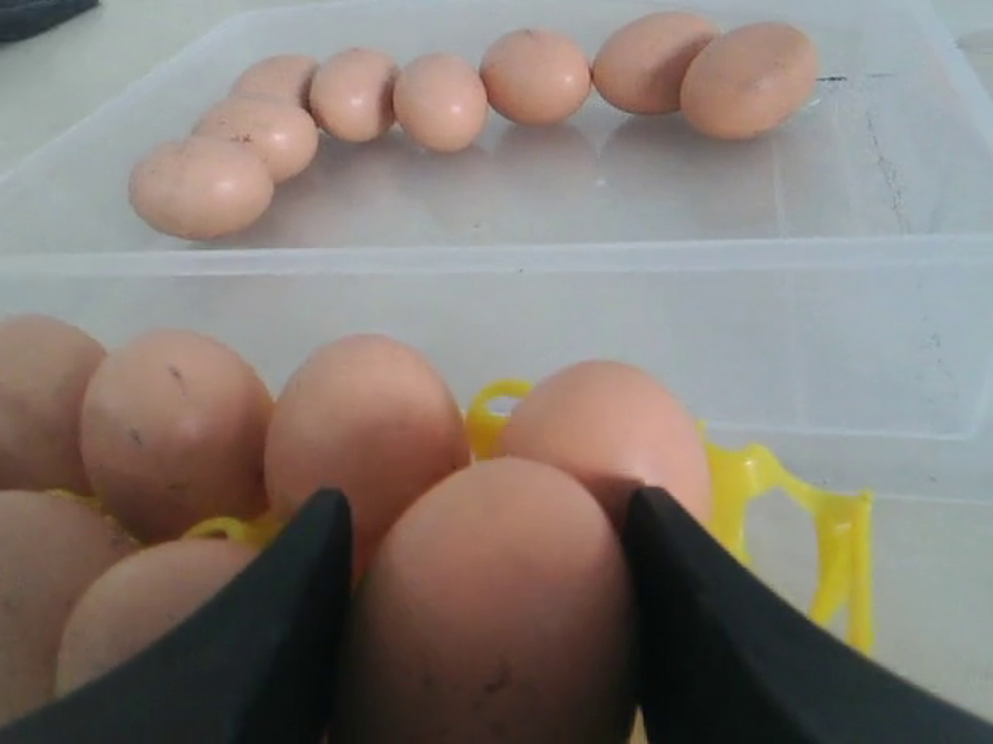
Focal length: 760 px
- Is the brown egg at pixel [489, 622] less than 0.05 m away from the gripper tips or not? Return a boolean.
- True
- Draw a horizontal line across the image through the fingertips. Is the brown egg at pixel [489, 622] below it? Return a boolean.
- True
